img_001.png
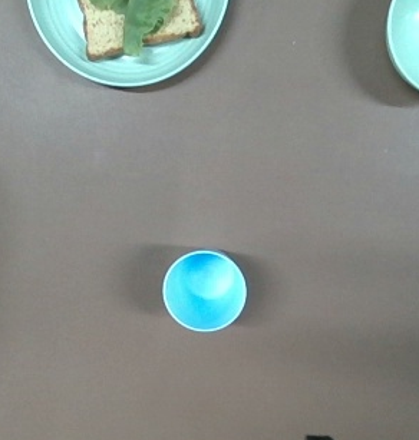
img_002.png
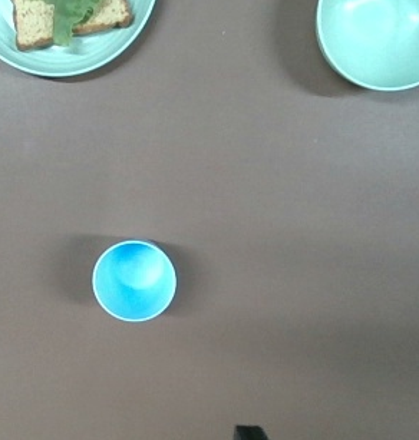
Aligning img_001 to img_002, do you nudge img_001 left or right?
left
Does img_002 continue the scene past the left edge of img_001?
no
